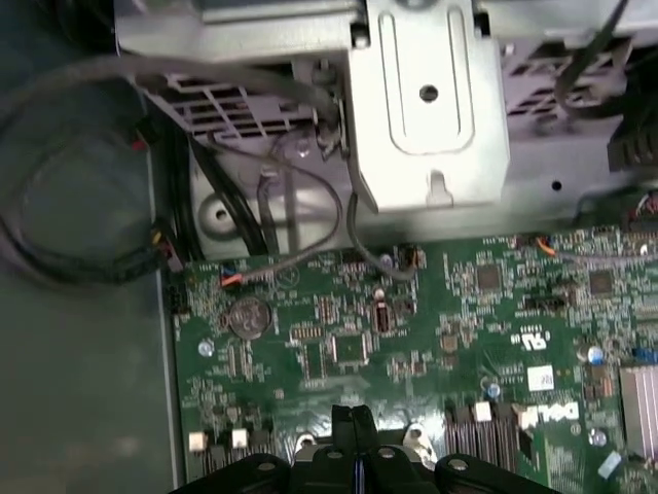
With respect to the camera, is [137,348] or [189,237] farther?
[189,237]

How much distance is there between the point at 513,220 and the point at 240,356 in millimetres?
163

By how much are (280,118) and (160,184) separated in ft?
0.237

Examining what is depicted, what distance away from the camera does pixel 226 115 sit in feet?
0.592

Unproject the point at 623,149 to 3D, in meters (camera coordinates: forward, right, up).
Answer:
(0.157, 0.115, 0.040)

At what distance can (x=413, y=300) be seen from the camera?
207 millimetres

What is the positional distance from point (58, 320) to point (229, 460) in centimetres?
11.2

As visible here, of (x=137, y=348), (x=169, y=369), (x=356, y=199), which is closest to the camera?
(x=356, y=199)

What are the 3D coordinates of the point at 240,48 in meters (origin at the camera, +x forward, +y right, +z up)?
(0.129, -0.029, 0.065)

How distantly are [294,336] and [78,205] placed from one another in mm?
113

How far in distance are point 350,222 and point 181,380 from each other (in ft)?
0.412

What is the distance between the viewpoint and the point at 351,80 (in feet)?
0.418

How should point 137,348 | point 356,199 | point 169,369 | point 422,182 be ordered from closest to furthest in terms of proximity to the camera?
point 422,182
point 356,199
point 137,348
point 169,369

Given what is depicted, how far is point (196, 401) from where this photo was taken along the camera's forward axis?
206 millimetres

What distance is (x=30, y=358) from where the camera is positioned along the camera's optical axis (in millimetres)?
112

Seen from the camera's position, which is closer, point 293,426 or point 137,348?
point 137,348

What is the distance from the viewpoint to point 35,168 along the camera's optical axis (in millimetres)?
104

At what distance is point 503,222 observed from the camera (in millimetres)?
222

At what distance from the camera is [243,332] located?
201 mm

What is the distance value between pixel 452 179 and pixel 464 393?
128 millimetres

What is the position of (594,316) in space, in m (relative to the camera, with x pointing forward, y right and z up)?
(0.208, 0.137, -0.033)

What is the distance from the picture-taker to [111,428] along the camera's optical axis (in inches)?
5.88
